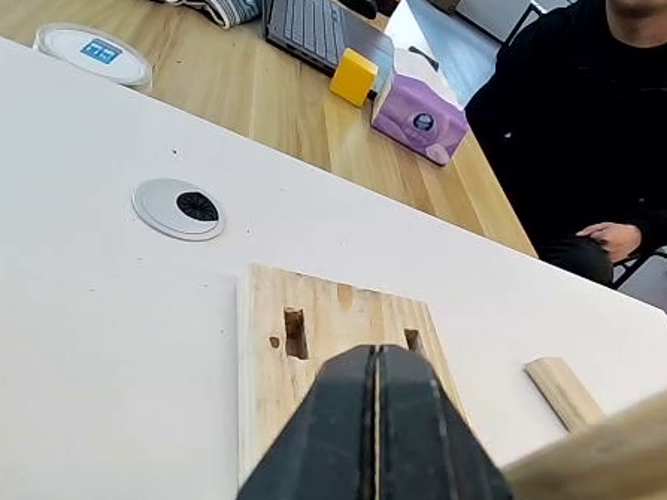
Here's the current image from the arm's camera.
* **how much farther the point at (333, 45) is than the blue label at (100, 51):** 31.0 centimetres
